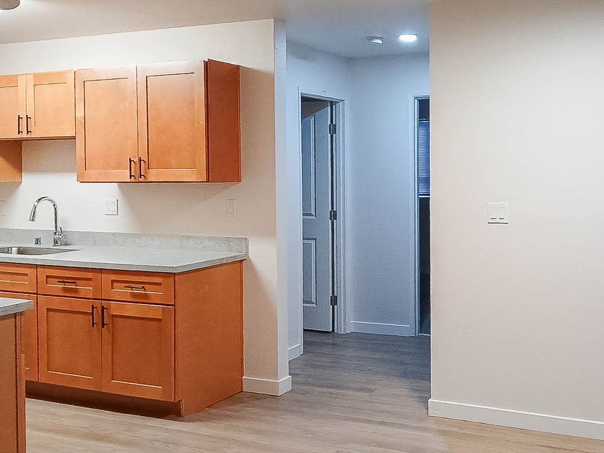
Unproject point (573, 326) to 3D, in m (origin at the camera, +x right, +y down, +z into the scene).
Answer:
(1.40, 0.52, 3.94)

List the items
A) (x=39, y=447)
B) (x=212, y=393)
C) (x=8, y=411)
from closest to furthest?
(x=8, y=411)
(x=39, y=447)
(x=212, y=393)

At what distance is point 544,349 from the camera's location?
4.02 metres

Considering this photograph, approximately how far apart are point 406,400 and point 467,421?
522mm

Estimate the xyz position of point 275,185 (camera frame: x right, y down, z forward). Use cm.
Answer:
(-16, -25, 476)

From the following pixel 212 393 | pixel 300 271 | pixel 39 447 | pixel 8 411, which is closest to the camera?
pixel 8 411

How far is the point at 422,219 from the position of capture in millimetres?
7253

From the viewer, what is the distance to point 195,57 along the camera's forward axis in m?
4.95

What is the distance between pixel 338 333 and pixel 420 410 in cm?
231

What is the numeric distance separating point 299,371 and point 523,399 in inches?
71.0

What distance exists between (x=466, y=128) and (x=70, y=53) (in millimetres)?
2801

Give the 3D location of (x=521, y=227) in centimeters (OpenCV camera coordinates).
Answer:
(115, 0, 405)

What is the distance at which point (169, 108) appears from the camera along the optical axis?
4.63 metres

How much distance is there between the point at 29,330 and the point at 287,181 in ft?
6.34

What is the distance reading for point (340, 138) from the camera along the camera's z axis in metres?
6.60

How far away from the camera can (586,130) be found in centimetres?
387

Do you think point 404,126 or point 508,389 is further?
point 404,126

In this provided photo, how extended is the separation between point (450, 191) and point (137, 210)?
213 cm

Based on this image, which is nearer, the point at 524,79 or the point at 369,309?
the point at 524,79

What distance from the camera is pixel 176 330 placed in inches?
170

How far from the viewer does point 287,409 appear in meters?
4.51

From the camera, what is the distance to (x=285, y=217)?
489 cm

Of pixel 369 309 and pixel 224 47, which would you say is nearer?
pixel 224 47
